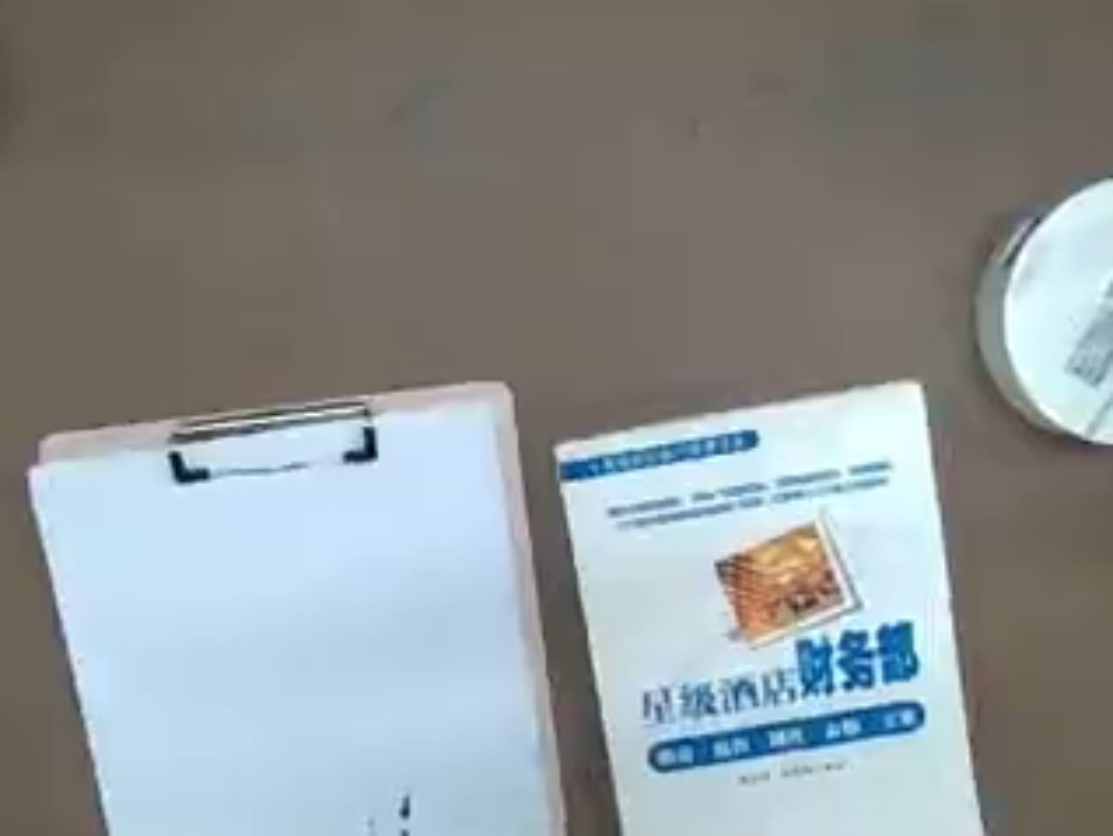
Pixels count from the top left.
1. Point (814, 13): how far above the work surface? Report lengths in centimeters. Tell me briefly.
Its height is 0.0 cm.
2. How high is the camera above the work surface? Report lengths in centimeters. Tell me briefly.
It's 63.3 cm up.
